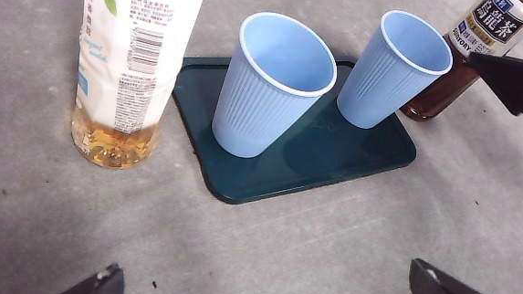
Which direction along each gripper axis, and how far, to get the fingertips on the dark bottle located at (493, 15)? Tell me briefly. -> Shift 21.9 centimetres right, 7.4 centimetres up and 33.0 centimetres forward.
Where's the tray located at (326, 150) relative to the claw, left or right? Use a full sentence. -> The side of the gripper that the tray located at (326, 150) is on is the right.
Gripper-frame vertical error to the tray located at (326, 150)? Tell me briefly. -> The gripper should go 5.9 centimetres down.
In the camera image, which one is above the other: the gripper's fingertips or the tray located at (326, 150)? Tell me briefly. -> In the camera image, the tray located at (326, 150) is above the gripper's fingertips.
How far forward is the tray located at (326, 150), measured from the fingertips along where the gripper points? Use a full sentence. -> The approach-axis offset between the TCP and the tray located at (326, 150) is 31.5 centimetres.
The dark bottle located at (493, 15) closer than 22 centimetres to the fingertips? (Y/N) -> N
